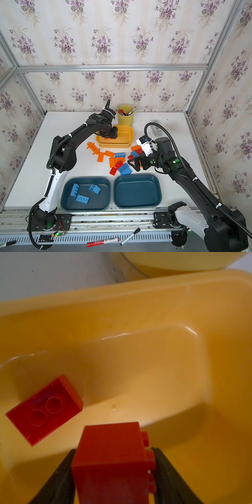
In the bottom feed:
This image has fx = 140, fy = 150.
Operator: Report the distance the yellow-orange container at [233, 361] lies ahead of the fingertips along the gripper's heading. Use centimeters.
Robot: Still 5.9 centimeters.
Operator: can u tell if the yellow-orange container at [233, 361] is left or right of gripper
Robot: From what I can see, right.
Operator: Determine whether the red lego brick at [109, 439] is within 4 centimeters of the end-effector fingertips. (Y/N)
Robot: Y
